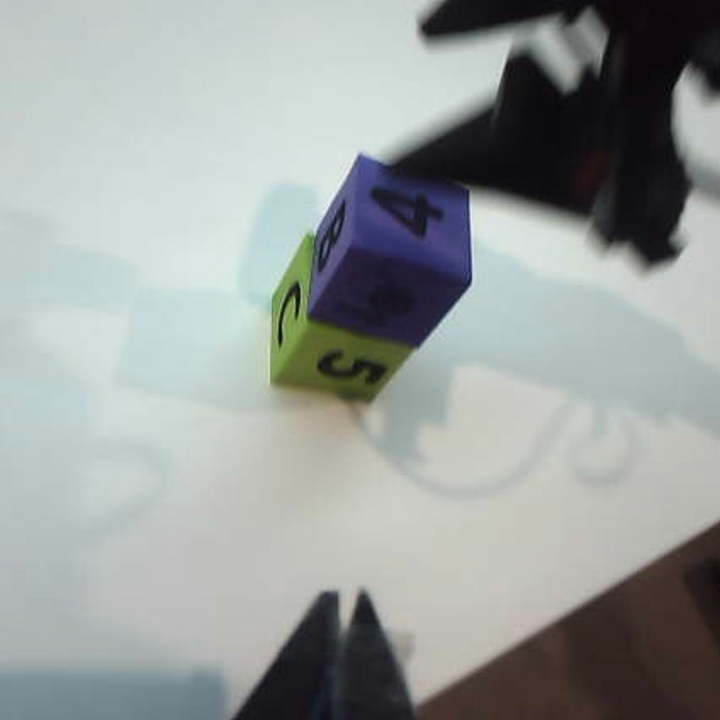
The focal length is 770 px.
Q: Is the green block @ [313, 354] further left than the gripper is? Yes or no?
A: Yes
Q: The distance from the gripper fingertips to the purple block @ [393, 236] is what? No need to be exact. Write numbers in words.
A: Eight inches
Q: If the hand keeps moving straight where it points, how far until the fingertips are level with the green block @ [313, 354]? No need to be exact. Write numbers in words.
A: Eight inches
